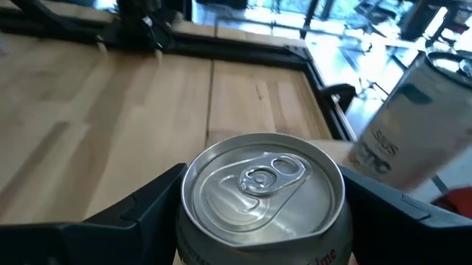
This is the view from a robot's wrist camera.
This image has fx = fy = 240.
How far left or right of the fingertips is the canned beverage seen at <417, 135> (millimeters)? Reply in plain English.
The side-to-side move that centers the gripper on the canned beverage seen at <417, 135> is 103 millimeters right.
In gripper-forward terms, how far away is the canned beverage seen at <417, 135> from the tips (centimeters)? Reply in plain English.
In the pointing direction, the distance still to close between the jaws and the canned beverage seen at <417, 135> is 4.7 centimeters.
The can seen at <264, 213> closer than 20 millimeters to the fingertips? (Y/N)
N.
